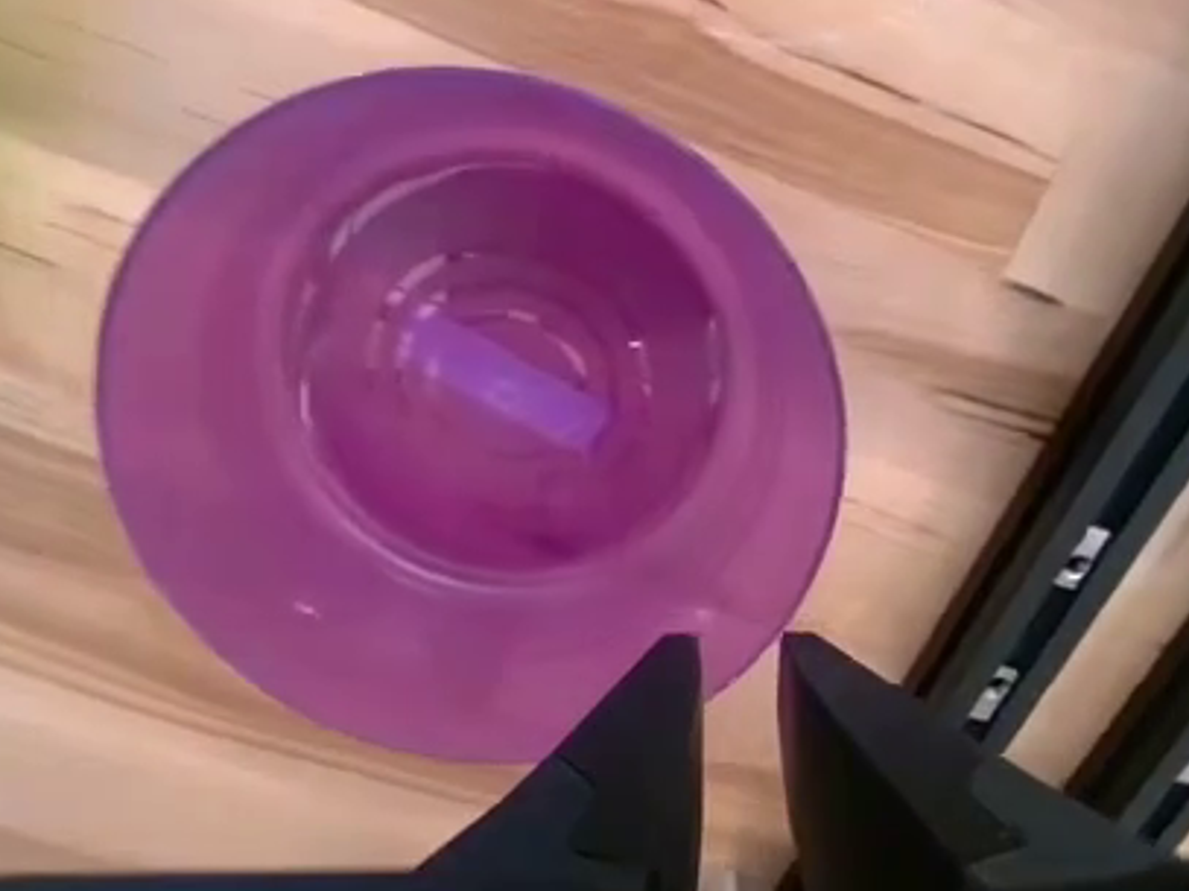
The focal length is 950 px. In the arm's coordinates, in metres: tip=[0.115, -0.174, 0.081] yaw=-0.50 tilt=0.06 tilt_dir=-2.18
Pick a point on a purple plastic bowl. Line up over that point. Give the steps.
Purple plastic bowl: at (471, 401)
Going straight down, the gripper lands at: (713, 402)
Gap right in the image: about -0.051 m
Gap up in the image: about 0.001 m
Image right, in the arm's axes = (cos(yaw), sin(yaw)) = (cos(-0.50), sin(-0.50)) = (0.878, -0.479)
Image up, in the arm's axes = (-sin(yaw), cos(yaw)) = (0.479, 0.878)
Move = gap right * image right + gap up * image up = -0.051 * (0.878, -0.479) + 0.001 * (0.479, 0.878) = (-0.044, 0.025) m
Target = tip + move = (0.115, -0.174) + (-0.044, 0.025) = (0.071, -0.149) m
Length of the move = sqrt((-0.044)^2 + 0.025^2) = 0.051 m
Already lined up (within 0.02 m)? 0.051 >= 0.02, so no
